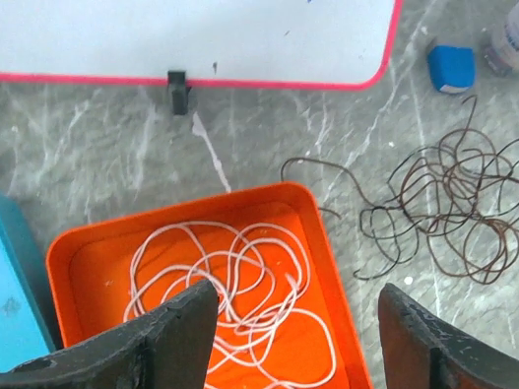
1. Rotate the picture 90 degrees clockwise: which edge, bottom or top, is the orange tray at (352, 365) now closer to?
Bottom.
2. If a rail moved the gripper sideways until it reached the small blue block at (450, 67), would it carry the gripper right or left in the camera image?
Right.
